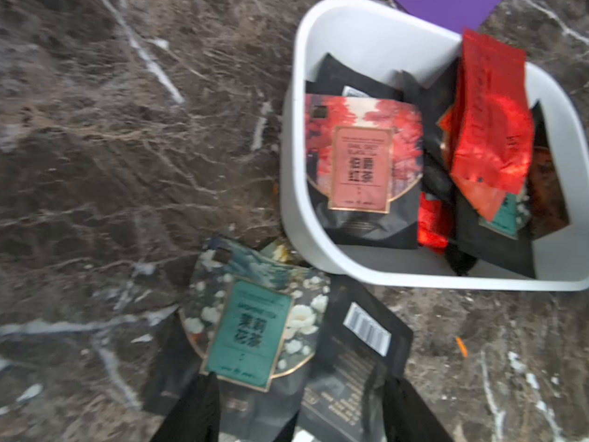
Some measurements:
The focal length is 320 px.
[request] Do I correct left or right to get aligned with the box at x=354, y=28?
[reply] right
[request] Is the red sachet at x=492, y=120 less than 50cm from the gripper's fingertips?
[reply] Yes
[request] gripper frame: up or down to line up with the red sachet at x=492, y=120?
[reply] Up
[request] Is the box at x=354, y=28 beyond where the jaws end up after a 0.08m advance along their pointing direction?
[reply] Yes
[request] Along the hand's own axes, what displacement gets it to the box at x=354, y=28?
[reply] Right 3.0cm; up 9.6cm; forward 18.0cm
